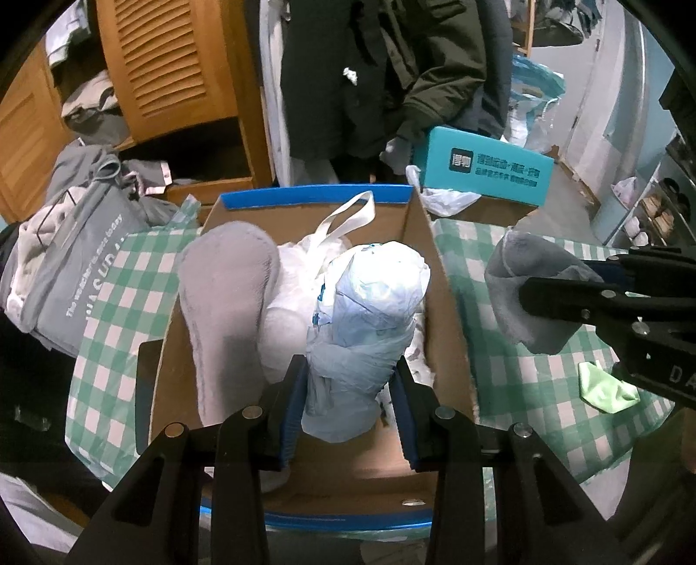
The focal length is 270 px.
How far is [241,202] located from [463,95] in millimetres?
460

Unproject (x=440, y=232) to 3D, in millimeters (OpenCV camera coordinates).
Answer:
(132, -85, 354)

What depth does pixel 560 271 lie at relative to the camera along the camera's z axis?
100mm

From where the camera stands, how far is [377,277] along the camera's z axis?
0.095 meters

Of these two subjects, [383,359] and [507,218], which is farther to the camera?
[507,218]

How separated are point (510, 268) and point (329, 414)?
10.8 centimetres

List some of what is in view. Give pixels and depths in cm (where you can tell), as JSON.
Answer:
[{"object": "wooden wardrobe", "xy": [165, 65]}, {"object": "grey plush slipper", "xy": [226, 313], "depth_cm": 15.4}, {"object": "teal box", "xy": [482, 169], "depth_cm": 47.6}, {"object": "grey bag", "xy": [60, 277]}, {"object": "open cardboard box", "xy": [448, 313], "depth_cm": 19.4}, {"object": "pale blue bundled plastic bag", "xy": [365, 321], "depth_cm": 9.7}]

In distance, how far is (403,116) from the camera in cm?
47.1

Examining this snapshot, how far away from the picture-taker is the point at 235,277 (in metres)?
0.157

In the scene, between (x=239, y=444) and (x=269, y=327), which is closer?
(x=239, y=444)

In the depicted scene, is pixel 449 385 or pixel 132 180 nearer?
pixel 449 385

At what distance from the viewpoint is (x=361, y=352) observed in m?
0.097

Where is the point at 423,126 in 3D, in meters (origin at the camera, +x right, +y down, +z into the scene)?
(0.148, -0.324, 0.430)

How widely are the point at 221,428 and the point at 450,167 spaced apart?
571 mm

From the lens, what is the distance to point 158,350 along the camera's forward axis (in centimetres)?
28.6

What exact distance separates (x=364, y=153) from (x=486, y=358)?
48.8 centimetres

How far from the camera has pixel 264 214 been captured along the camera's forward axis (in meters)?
0.297

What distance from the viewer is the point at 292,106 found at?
0.446 m
